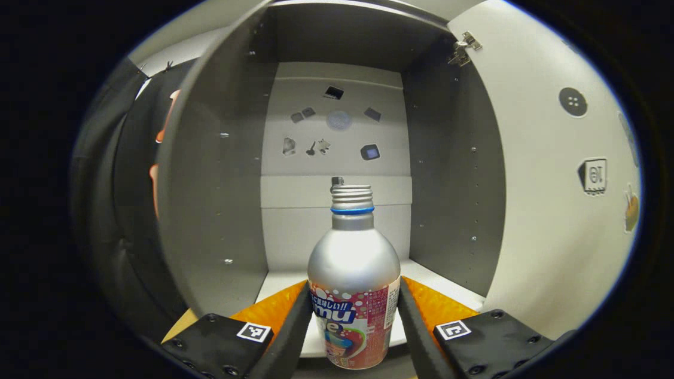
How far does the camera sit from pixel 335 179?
16.87 inches

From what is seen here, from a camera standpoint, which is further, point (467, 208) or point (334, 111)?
point (334, 111)

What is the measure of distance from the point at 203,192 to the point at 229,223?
79mm

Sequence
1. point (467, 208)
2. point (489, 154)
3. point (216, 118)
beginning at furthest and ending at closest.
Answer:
point (467, 208) → point (489, 154) → point (216, 118)

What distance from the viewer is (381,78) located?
1.519 ft

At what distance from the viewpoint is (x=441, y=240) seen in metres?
0.33

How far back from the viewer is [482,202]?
0.23 m

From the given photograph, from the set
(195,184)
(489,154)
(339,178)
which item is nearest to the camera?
(195,184)

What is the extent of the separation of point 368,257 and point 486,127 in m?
0.29

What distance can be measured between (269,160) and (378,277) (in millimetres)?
387

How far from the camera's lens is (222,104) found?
7.05 inches

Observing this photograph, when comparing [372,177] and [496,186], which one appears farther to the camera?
[372,177]

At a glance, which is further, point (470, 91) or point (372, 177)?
point (372, 177)

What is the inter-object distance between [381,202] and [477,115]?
11.79 inches

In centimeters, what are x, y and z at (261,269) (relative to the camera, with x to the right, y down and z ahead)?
(-15.9, 18.4, 33.8)

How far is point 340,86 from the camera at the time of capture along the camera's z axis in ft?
1.47

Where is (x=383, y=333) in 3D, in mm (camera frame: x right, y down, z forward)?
(31, 118, 98)

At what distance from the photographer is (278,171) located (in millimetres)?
415

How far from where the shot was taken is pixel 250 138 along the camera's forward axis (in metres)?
0.31

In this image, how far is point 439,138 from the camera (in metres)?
0.34

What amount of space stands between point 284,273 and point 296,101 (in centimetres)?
47.3

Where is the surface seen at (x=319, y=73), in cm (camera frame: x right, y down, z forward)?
(-5.7, -36.5, 44.0)

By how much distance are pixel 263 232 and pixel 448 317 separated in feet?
1.32
